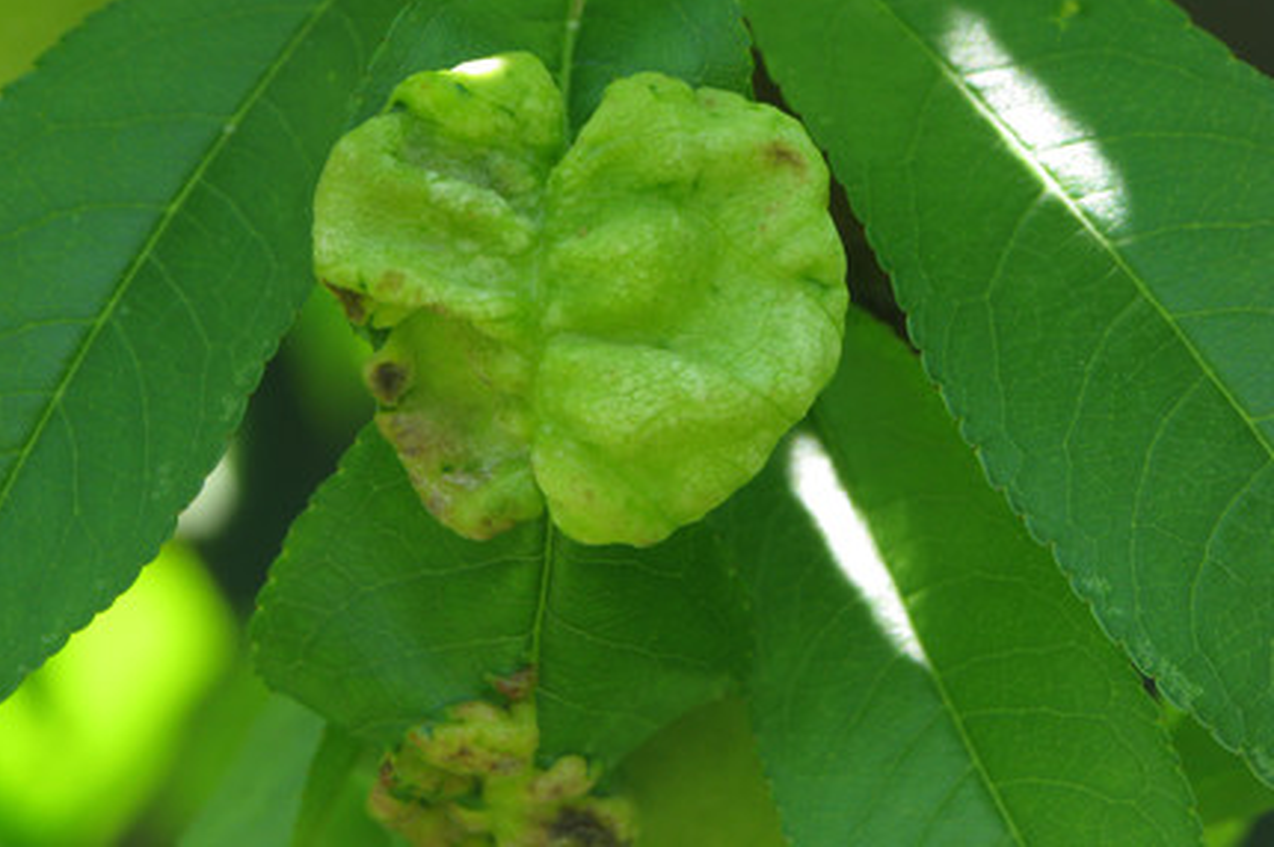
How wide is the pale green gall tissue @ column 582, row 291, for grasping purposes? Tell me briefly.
roughly 36mm
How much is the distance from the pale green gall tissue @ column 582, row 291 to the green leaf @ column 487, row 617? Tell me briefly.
About 34mm apart.
